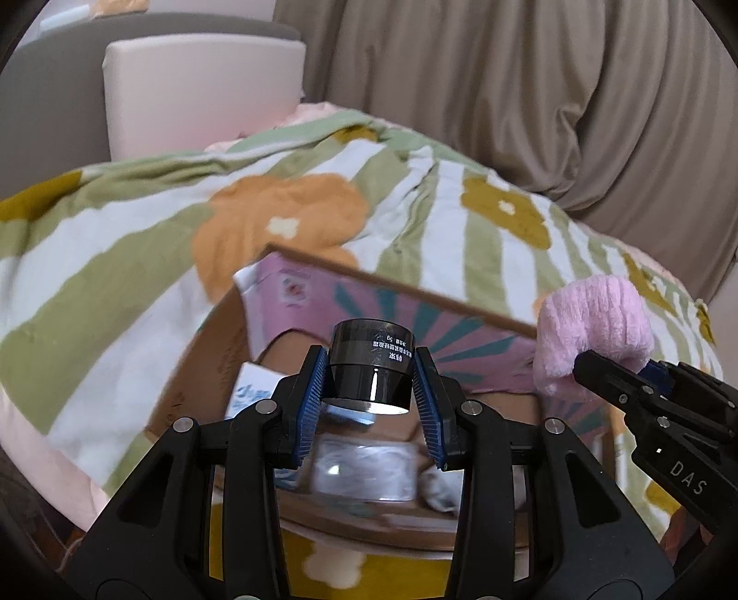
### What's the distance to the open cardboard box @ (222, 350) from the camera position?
The open cardboard box @ (222, 350) is at a depth of 0.178 metres.

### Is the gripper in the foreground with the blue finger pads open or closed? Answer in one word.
Closed

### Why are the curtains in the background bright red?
The curtains aren't bright red; they are a greyish brown.

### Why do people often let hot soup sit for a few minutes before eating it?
They let it cool so that it doesn't burn their mouth.

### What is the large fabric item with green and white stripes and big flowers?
It is a bedspread or blanket covering the bed.

